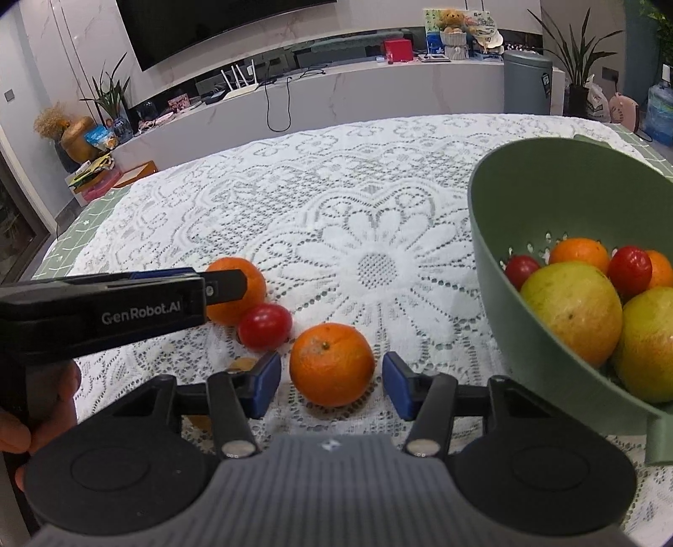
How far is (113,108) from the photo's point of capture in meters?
1.511

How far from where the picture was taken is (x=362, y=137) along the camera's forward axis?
400 millimetres

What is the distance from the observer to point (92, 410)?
191mm

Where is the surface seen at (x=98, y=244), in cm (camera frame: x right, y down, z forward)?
(-35.9, -6.0, 38.7)

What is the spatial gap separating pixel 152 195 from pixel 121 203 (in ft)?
0.301

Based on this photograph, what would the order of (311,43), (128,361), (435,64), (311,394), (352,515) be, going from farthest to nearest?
(311,43), (435,64), (128,361), (311,394), (352,515)

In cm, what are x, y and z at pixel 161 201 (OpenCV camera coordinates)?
(-25.6, -12.4, 41.6)

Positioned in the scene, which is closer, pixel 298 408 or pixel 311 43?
pixel 298 408

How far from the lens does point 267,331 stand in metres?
0.186

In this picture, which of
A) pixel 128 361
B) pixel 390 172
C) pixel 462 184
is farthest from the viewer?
pixel 390 172

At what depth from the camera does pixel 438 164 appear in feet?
1.032

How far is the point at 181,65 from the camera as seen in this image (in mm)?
1436

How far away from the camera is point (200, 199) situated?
38.1cm

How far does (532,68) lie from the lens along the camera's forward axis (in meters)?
0.940

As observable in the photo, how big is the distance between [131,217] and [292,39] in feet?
5.197

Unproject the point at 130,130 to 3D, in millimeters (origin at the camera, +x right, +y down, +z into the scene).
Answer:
(-1387, -1055, 1660)

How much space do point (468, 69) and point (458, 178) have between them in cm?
144.3

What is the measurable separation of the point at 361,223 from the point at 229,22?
175.7 cm

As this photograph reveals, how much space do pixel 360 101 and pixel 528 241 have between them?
1507mm

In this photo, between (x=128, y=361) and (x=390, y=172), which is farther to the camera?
(x=390, y=172)

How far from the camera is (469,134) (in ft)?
1.172

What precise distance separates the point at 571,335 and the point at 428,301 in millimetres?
103

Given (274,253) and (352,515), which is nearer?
(352,515)
